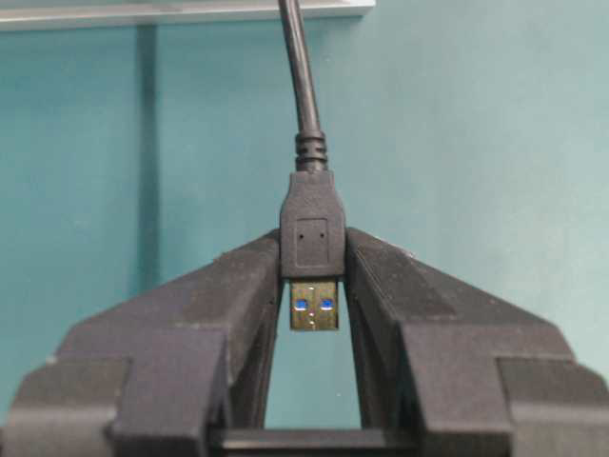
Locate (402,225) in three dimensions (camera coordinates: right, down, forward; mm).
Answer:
(41, 0, 229)

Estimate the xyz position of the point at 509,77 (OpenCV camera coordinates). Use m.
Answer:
(0.086, -0.059, 0.242)

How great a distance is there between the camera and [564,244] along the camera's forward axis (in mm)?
242

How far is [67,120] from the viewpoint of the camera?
0.674 feet

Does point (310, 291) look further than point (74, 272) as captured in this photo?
No

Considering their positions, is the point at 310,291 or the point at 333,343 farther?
the point at 333,343

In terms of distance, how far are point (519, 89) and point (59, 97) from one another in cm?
17.4

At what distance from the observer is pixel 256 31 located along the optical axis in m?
0.221

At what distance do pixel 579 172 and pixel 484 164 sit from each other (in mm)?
42

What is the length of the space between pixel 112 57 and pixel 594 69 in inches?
7.56

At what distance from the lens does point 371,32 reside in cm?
23.0

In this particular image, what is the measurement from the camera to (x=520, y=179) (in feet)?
0.788

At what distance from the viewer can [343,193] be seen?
22.5cm

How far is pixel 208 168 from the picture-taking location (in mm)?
215

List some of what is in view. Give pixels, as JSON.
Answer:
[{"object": "wire", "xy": [312, 233]}]

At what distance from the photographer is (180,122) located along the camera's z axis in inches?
8.41
